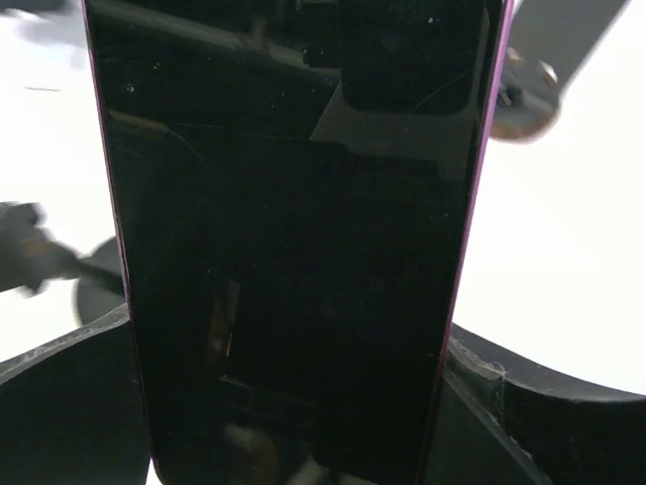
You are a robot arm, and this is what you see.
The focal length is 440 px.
Can you tell how far point (x=263, y=402) is from the camera (centimeters)? Number only. 9.7
Range to point (x=351, y=352) (centimeters)? Number only. 9.0
Could you estimate how far point (x=220, y=429) is from the camera (centimeters)? Number only. 10.2
Point (x=333, y=117) and point (x=631, y=313): which of them is farther from the lens? point (x=631, y=313)
